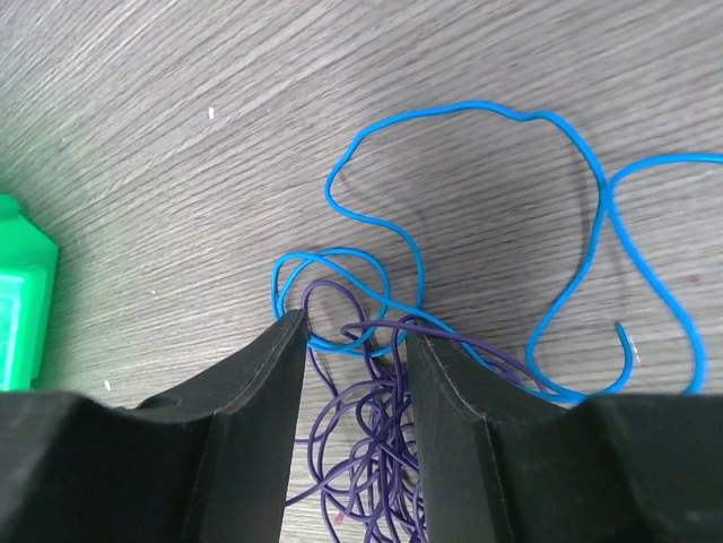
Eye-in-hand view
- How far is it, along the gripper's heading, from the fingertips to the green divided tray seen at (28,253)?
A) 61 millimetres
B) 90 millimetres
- A) 61 millimetres
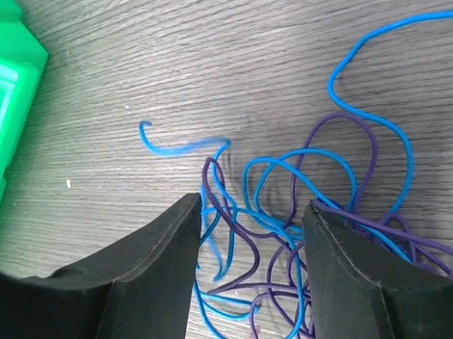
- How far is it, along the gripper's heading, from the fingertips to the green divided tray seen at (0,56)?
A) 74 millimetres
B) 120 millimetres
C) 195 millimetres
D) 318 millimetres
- A) 74 millimetres
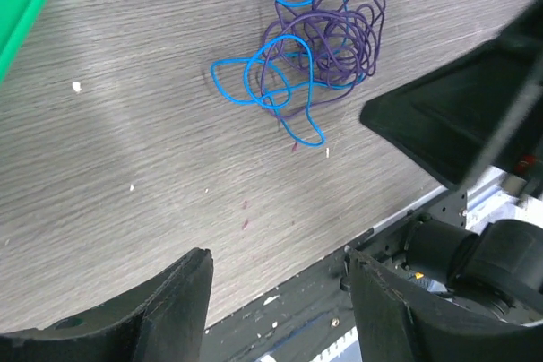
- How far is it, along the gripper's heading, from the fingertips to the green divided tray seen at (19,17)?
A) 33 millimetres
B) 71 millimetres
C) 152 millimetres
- B) 71 millimetres
